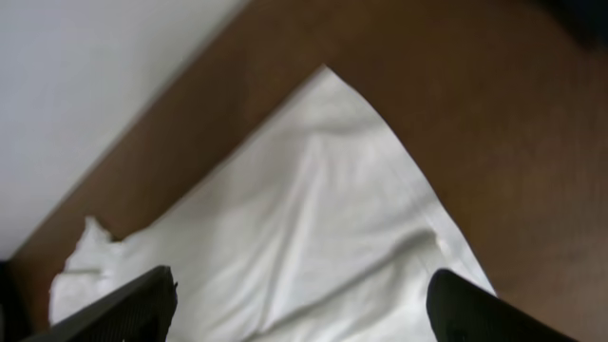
Pixel <17, 89> — depth?
0.353 m
Pixel <34, 85> or pixel <43, 138>: which one is nearer the camera?
pixel <34, 85>
pixel <77, 207> vs pixel <310, 271>, which is further away
pixel <77, 207>
What's the depth of pixel <66, 50> in this frame?
0.340 m
So how far away from us is pixel <155, 190> in this picture?
0.444 m
How distant is pixel <66, 50> from pixel <155, 190>?
0.200 m
